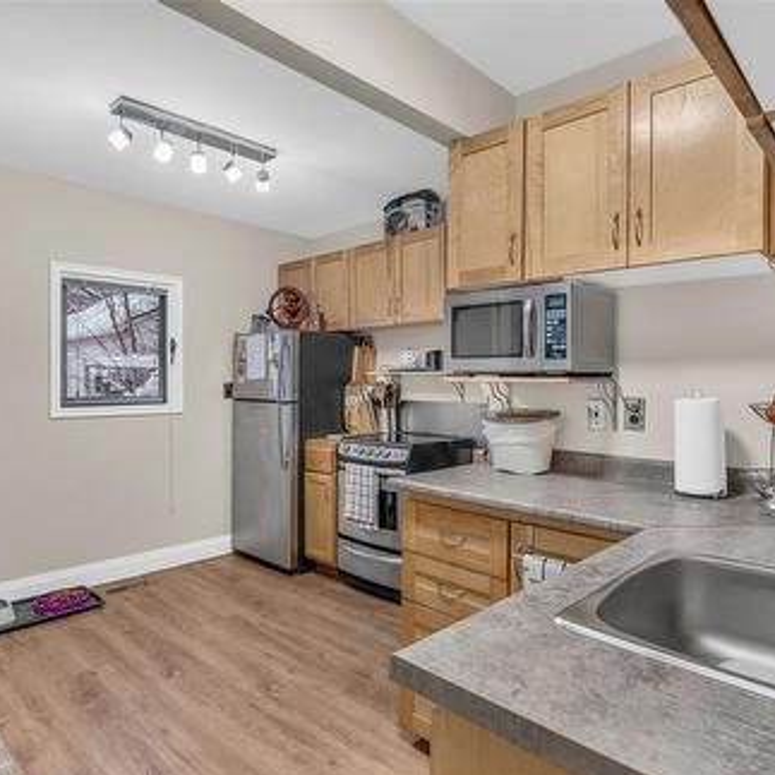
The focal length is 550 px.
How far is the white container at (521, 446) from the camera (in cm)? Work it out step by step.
Endpoints: (483, 431), (558, 431)
Real size: about 31.1 cm
Apparent size = 558 - 483 = 75 px
Depth = focal length * real size / apparent size = 550 * 31.1 / 75 = 228.1 cm
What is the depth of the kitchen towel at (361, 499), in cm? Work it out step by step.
Endpoints: (358, 463), (358, 525)
Real size: about 35.8 cm
Apparent size = 525 - 463 = 62 px
Depth = focal length * real size / apparent size = 550 * 35.8 / 62 = 317.6 cm
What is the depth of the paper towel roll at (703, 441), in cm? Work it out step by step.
Endpoints: (700, 396), (700, 497)
Real size: about 34.1 cm
Apparent size = 497 - 396 = 101 px
Depth = focal length * real size / apparent size = 550 * 34.1 / 101 = 185.7 cm
